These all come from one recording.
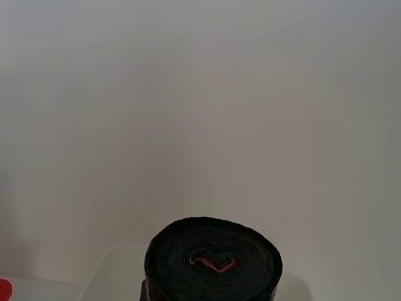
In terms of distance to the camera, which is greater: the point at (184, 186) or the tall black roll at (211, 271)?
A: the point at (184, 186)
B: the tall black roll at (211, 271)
A
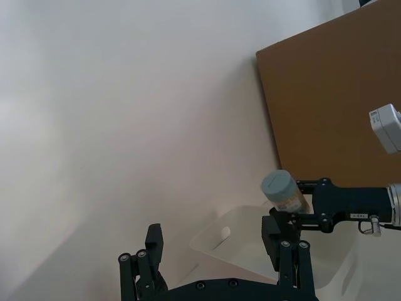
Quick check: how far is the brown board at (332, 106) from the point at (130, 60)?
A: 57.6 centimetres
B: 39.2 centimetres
A
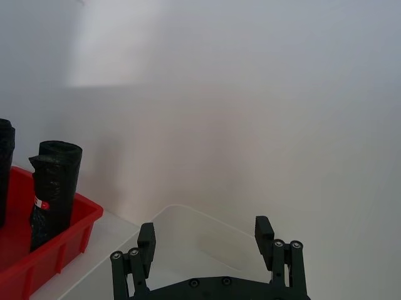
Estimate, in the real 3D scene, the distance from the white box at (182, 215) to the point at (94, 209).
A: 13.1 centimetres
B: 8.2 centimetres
A
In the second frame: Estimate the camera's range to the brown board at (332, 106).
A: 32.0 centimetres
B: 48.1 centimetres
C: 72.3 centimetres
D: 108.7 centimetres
C
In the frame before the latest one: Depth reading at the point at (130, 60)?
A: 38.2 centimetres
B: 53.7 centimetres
B
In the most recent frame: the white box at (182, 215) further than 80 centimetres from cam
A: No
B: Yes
A
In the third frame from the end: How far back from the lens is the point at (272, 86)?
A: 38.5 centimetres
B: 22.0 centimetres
A
